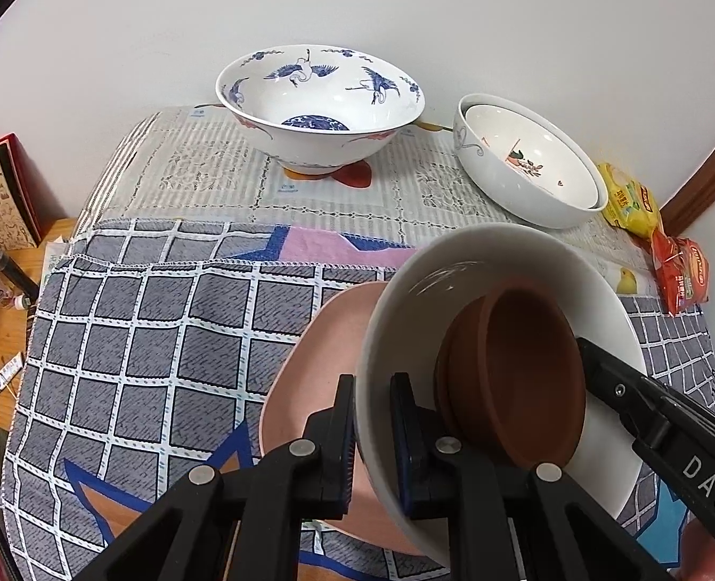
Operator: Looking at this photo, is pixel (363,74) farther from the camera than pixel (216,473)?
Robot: yes
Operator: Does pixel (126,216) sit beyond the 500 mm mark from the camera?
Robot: no
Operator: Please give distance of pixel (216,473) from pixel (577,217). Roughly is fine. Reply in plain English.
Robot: Approximately 334 mm.
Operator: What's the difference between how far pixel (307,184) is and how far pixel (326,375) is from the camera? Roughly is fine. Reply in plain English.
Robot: Just about 107 mm.
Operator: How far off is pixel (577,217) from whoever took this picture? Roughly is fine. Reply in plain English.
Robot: That's 259 mm.
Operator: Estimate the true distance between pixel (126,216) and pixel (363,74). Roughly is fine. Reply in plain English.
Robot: 269 mm
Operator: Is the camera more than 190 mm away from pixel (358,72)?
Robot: yes
